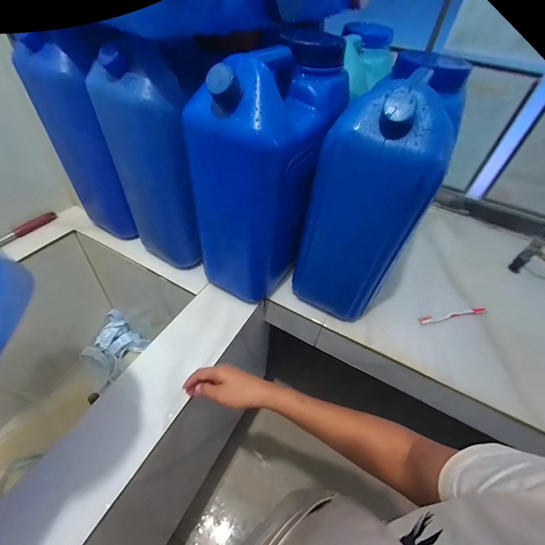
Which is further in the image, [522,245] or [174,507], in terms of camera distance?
[522,245]

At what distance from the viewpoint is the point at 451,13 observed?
66.0 centimetres

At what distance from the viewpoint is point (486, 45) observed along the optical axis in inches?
20.64

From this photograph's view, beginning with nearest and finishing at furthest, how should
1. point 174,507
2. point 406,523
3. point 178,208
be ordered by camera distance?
point 406,523
point 178,208
point 174,507

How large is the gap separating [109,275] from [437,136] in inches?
34.43

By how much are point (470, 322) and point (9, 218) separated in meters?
1.126

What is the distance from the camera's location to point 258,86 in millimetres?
357

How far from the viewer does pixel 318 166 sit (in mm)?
430

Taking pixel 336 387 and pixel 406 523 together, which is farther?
pixel 336 387

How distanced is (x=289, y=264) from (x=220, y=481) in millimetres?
997

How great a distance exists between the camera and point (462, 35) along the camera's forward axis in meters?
0.621

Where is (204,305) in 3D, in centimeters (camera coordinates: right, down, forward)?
(-14.8, 7.2, 61.4)

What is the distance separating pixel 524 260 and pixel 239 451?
3.897ft

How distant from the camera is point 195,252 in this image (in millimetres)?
595

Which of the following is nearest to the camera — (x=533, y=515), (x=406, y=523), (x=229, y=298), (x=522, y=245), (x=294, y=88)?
(x=533, y=515)

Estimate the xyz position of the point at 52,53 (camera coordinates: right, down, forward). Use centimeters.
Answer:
(-35.9, -35.7, 46.0)

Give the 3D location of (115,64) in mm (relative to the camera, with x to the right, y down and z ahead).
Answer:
(-224, -297, 404)

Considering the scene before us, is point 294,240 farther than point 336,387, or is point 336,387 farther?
point 336,387

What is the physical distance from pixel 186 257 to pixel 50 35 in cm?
41.8

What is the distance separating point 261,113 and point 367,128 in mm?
134

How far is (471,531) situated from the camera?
20.4 centimetres

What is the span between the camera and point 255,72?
35.4 centimetres

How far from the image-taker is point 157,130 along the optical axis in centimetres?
43.6
